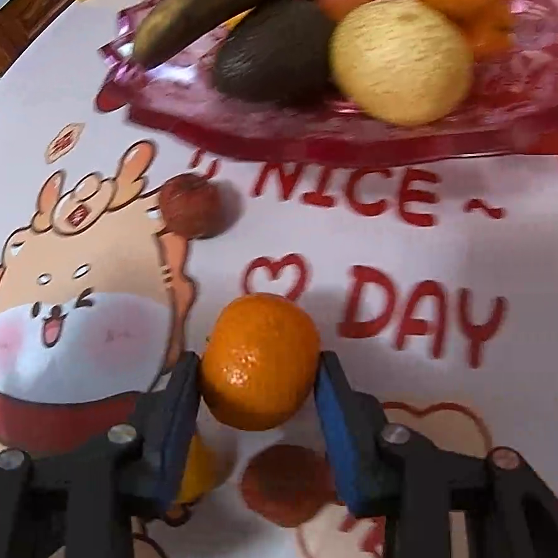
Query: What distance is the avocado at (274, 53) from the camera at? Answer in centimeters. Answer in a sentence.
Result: Seen from the camera, the avocado at (274, 53) lies at a depth of 16 cm.
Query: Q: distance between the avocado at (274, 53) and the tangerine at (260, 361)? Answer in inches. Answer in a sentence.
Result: The 3D distance between the avocado at (274, 53) and the tangerine at (260, 361) comes to 6 in.
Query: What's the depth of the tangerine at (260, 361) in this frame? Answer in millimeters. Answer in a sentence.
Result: The z-distance from the camera to the tangerine at (260, 361) is 102 mm.
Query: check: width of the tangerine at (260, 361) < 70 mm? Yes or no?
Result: yes
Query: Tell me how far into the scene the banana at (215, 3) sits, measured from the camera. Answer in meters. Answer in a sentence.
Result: The distance between the lens and the banana at (215, 3) is 0.14 m.
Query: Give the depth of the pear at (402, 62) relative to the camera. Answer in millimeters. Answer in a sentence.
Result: The distance between the lens and the pear at (402, 62) is 127 mm.
